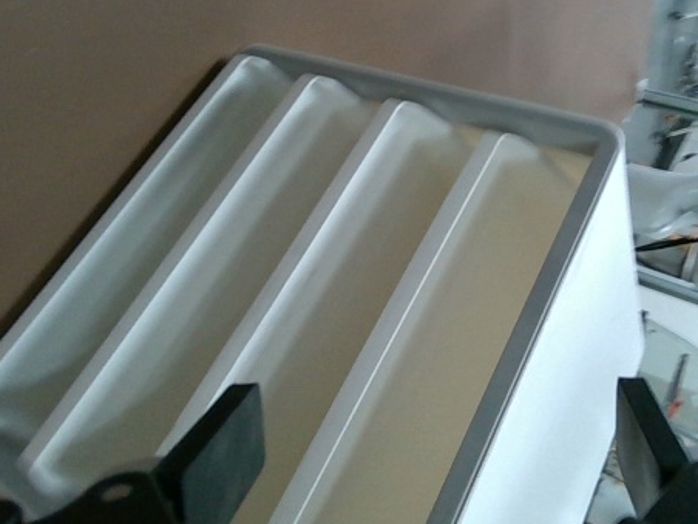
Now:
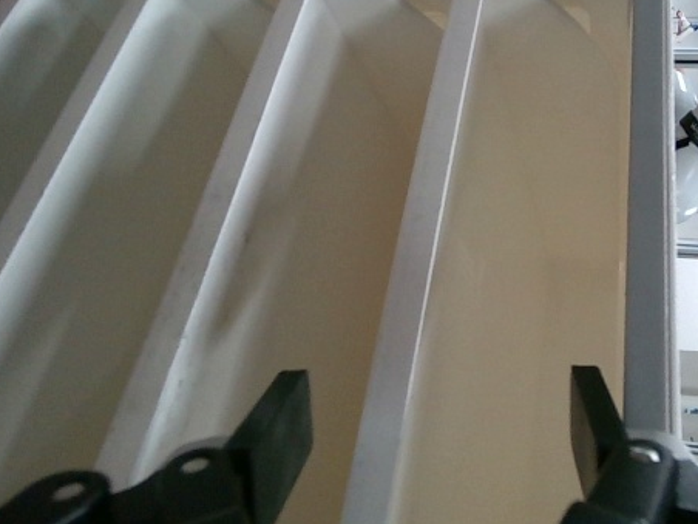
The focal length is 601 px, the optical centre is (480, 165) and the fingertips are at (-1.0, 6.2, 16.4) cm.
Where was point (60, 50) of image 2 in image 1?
[245, 109]
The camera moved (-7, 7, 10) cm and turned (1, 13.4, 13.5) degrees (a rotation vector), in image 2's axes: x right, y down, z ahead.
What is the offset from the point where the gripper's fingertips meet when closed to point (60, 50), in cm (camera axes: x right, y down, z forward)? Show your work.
Same point in image 1: (245, 109)
Lens distortion: small
Without the rotation = (245, 109) rotated by (-1, -13.4, -13.5) degrees = (58, 195)
Shift in y = 195 - 50 = 145 px
Pixels from centre = 195 - 165 = 30 px
Depth = (focal length * move down - pixels from centre * move ahead) / shift = (601 * 7 - 30 * 10) / 145 = (4207 - 300) / 145 = 3907 / 145 = 26.9 cm
Right of the camera ≈ -19.0 cm
Down from the camera ≈ -5.3 cm
Offset = (right, down, depth) - fingertips = (-19.0, -5.3, 26.9) - (-1.0, 6.2, 16.4) = (-18.0, -11.5, 10.5) cm
If I closed now, would that point be between the fingertips? no
